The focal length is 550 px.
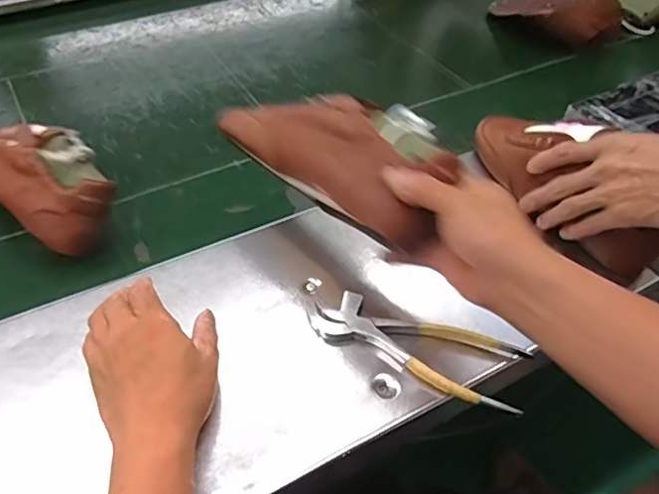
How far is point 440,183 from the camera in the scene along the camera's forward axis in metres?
0.42

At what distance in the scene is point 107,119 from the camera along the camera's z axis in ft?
2.50

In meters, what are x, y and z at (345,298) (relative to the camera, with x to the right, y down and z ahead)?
(0.014, 0.046, 0.501)

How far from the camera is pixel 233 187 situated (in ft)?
2.24

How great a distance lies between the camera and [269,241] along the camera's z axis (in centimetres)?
60.5

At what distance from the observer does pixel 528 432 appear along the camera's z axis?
1166 mm

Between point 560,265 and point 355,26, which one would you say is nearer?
point 560,265

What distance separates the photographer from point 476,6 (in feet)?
4.71

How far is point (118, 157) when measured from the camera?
27.90 inches

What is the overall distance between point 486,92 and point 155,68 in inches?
20.19

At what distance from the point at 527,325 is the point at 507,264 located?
4.8cm

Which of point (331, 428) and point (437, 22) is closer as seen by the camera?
point (331, 428)

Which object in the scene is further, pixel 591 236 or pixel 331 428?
pixel 591 236

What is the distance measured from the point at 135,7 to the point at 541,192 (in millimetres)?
891

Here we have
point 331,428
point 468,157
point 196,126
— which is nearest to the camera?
point 331,428

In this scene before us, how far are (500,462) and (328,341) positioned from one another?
729 mm

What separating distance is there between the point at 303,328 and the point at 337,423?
93mm

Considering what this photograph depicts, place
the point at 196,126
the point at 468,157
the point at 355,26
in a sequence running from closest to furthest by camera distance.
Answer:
the point at 468,157
the point at 196,126
the point at 355,26

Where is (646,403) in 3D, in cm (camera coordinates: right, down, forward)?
(20.0, 9.9, 35.9)

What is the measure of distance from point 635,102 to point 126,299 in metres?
0.62

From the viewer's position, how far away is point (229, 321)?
1.648 ft

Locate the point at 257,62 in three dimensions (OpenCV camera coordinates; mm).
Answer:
(-117, -299, 895)

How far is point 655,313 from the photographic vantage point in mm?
368
